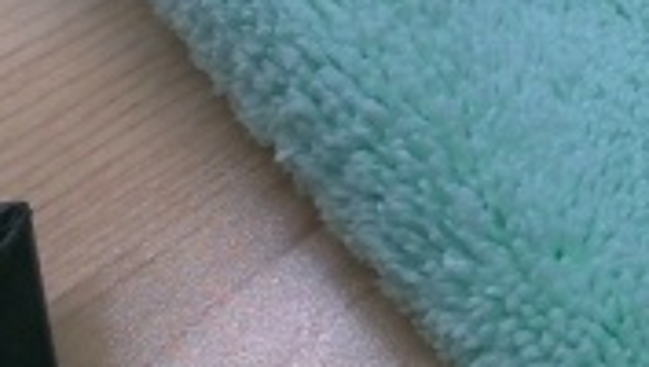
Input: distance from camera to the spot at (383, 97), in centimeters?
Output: The camera is 8.8 centimeters from the spot at (383, 97).
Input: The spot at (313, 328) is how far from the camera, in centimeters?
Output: About 9.8 centimeters from the camera.
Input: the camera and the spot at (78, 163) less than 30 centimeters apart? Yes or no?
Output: yes
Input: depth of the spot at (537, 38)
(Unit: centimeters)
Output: Close to 9.7 centimeters.
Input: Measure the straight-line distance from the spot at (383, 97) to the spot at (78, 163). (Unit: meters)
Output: About 0.046 meters, straight-line.
